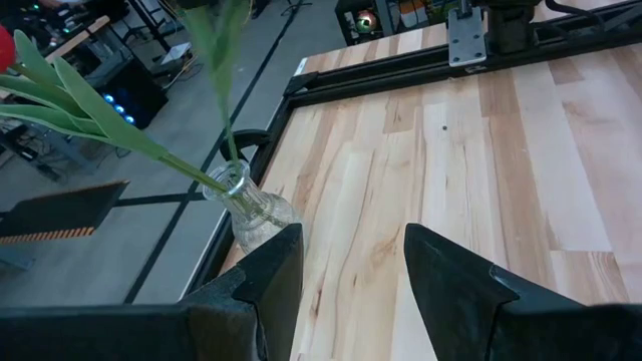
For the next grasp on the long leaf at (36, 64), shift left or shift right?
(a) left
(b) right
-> (a)
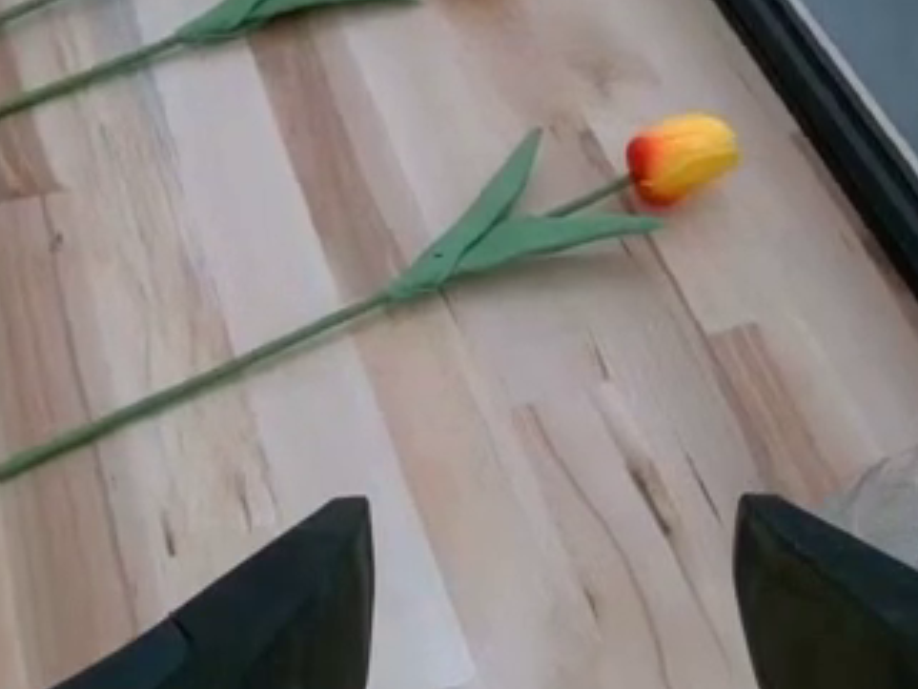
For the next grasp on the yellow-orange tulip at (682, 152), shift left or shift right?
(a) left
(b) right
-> (b)
